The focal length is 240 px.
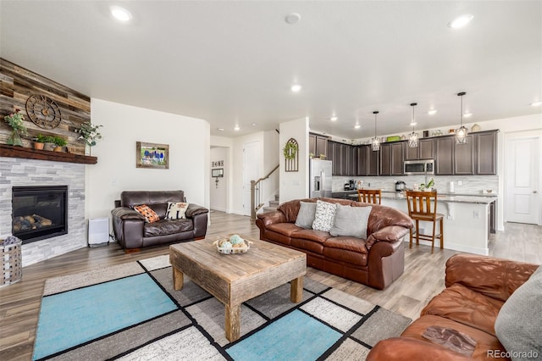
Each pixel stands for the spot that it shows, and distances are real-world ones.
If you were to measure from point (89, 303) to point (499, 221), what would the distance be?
7.96 meters

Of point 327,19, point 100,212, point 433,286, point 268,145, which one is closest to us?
point 327,19

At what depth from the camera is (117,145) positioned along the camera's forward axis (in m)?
4.76

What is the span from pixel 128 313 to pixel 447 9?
12.6 ft

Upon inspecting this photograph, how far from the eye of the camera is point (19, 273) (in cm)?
278

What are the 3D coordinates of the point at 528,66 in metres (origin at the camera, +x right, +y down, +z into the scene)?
(3.29, -1.46, 3.06)

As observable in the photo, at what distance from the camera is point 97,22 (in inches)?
89.5

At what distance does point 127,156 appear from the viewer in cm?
489

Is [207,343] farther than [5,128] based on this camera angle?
No

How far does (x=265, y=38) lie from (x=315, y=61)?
2.57ft

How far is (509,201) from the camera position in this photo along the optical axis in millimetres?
6395

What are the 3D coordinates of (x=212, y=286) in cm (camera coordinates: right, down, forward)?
(-47, 85, 193)

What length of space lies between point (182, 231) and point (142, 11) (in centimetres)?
331

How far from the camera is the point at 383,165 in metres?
7.36

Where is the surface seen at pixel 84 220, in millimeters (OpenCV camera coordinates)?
(-3327, 717, 4254)

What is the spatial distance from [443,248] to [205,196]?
5.25 m

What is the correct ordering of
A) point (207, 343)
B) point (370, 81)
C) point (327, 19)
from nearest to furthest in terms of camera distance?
point (207, 343)
point (327, 19)
point (370, 81)

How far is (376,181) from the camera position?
26.0ft

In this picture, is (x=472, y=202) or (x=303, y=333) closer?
(x=303, y=333)

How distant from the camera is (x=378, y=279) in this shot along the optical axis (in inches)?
102

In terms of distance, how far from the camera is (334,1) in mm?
1972

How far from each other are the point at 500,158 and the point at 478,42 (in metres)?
4.64

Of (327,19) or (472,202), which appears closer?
(327,19)
